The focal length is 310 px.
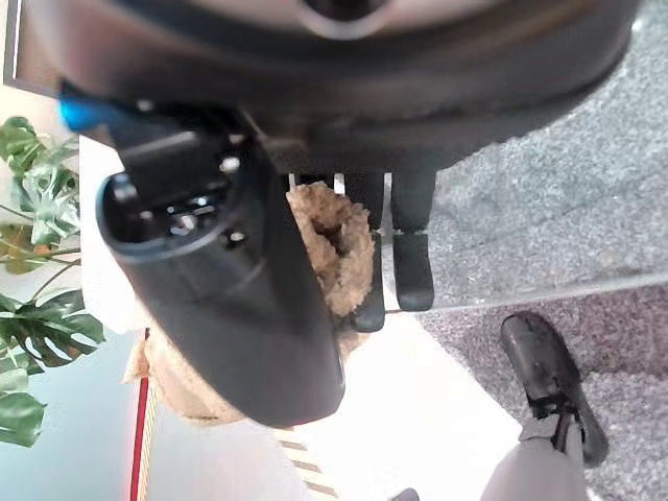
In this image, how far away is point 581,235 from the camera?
47.3 centimetres

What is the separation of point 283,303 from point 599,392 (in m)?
0.605

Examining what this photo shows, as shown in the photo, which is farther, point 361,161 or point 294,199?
point 294,199

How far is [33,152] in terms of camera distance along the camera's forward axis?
1.153 meters

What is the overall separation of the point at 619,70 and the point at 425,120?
1.927 ft

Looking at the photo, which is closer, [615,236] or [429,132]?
[429,132]

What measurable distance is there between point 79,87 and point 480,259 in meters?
0.592

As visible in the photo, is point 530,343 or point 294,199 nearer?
point 294,199

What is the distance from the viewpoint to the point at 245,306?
63mm

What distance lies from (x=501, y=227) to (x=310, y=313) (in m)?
0.547

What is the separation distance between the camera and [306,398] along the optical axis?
8.7 cm

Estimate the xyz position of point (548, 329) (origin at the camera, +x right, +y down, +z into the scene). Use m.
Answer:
(0.339, 0.110, 0.495)

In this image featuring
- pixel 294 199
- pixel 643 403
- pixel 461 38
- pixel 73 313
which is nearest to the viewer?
pixel 461 38

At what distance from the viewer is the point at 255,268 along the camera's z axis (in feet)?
0.195

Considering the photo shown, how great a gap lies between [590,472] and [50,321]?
1358 mm

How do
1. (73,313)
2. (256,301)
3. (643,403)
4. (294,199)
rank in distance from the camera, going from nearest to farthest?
(256,301) → (294,199) → (643,403) → (73,313)

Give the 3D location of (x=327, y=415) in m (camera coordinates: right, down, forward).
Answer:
(-0.002, 0.049, 0.099)

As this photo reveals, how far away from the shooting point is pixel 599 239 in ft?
1.513

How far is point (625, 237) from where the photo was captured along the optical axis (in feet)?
1.457

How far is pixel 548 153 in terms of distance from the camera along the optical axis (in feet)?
1.612

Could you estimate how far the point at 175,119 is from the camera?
5.2 centimetres

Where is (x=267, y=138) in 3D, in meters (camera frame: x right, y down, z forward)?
(-0.012, -0.023, 0.059)

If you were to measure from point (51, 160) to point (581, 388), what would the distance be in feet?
5.182
